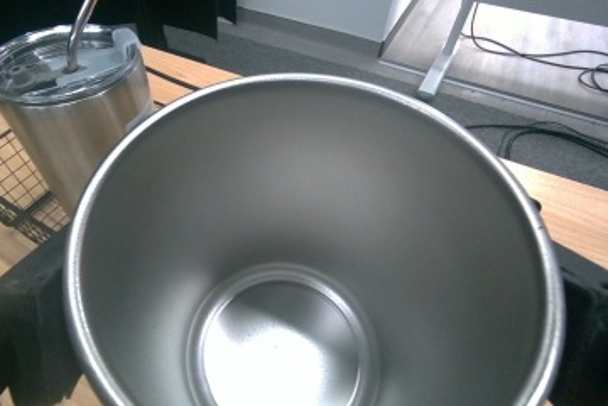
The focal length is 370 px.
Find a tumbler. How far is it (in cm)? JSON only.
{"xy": [66, 93], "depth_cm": 19.2}
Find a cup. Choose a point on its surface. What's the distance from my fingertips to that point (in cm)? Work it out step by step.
Where the fingertips would meet: at (285, 224), depth ~ 11.2 cm
Cup: at (304, 254), depth ~ 11.0 cm
Ahead = object depth - fingertip depth = 11.0 - 11.2 = -0.2 cm
Right of the fingertips ~ 0.6 cm
Down from the fingertips ~ 0.9 cm
Distance = sqrt(ahead**2 + right**2 + down**2) = sqrt((-0.2)**2 + 0.6**2 + 0.9**2) = 1.1 cm
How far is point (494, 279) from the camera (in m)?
0.072
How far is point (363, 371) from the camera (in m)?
0.099
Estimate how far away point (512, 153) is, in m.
1.337
